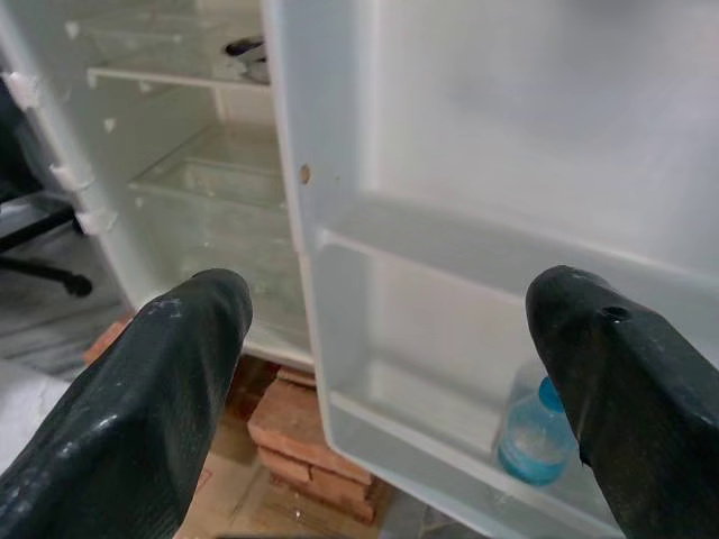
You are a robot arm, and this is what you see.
Depth-wise, of point (164, 172) and point (442, 180), the nearer is point (442, 180).
Behind point (497, 211), at a greater camera distance, sits point (49, 63), by 23 cm.
Point (411, 390) appears at a camera distance of 55 cm.
The picture puts point (363, 203) at a depth of 39 cm.
The range from the camera to point (202, 155) is 86 cm.
A straight line from point (49, 63) to point (497, 211) would be 58 cm long.
